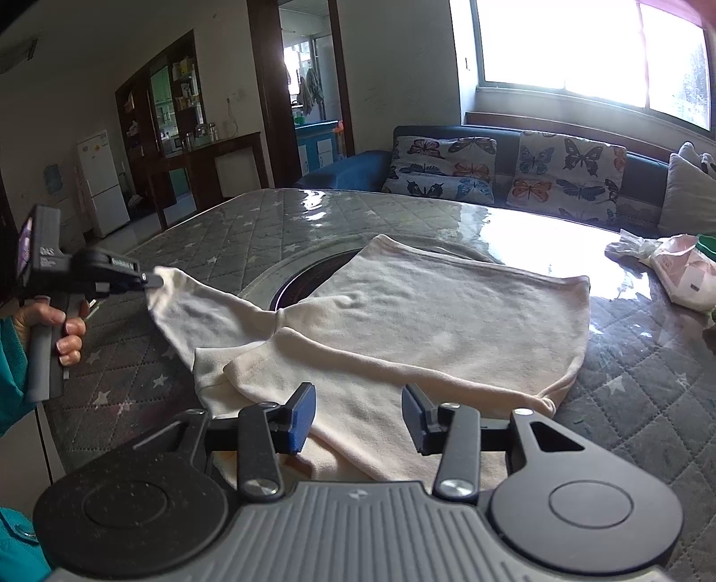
**Question:** Distance from camera to the spot at pixel (x=606, y=140): does it exceed 60 cm? Yes or no?
**Answer:** Yes.

**Question:** Say how far the spot at pixel (x=225, y=88) is from the spot at pixel (x=202, y=100). Measure in cm.
**Answer:** 38

**Question:** which is nearer, the spot at pixel (x=400, y=443) or the spot at pixel (x=94, y=347)
**Answer:** spot at pixel (x=400, y=443)

**Question:** quick q: the spot at pixel (x=385, y=129) farther from cam than the spot at pixel (x=161, y=162)? Yes or no?
**Answer:** No.

**Question:** Tell me the distance from the viewpoint to the spot at pixel (x=202, y=100). Measure in cm.
**Answer:** 256

**Question:** What distance is the spot at pixel (x=225, y=88) from the camera at, in cm?
**Answer:** 238

**Question:** need distance the spot at pixel (x=94, y=347) to the spot at pixel (x=606, y=140)
Measure in cm.
**Answer:** 255

